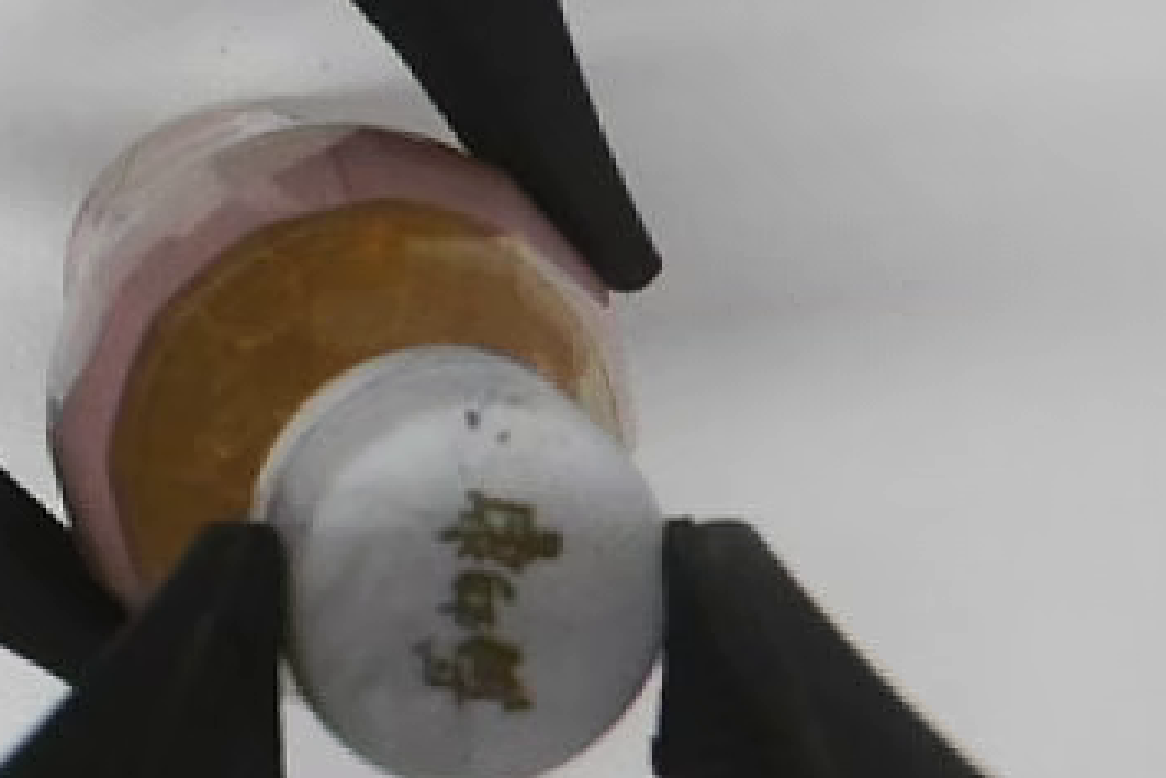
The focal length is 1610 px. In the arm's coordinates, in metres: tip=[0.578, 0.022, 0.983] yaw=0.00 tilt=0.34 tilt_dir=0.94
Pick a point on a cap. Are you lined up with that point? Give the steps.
Cap: pixel (469, 611)
Spot straight below the gripper: (477, 647)
Offset right in the image ≈ -0.002 m
Offset up in the image ≈ 0.004 m
Image right, in the arm's axes = (cos(yaw), sin(yaw)) = (cos(0.00), sin(0.00)) = (1.000, 0.000)
Image up, in the arm's axes = (-sin(yaw), cos(yaw)) = (0.000, 1.000)
Move = offset right × image right + offset up × image up = -0.002 × (1.000, 0.000) + 0.004 × (0.000, 1.000) = (-0.002, 0.004) m
Goal = tip + move = (0.578, 0.022) + (-0.002, 0.004) = (0.576, 0.026) m
Length of the move = √((-0.002)² + 0.004²) = 0.004 m
Lined up (within 0.02 m)? 0.004 < 0.02, so yes
